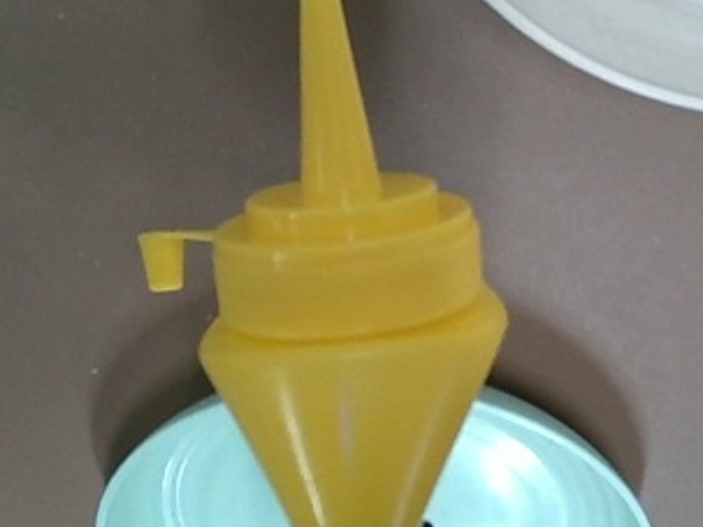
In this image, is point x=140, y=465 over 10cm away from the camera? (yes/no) yes
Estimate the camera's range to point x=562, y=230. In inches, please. The depth is 10.0in.
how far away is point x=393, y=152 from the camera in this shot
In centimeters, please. I'd estimate 24.6cm.
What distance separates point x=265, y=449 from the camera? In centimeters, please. 12.5cm or so.
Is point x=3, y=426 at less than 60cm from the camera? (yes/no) yes
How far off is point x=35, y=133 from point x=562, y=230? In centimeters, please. About 14.9cm apart.
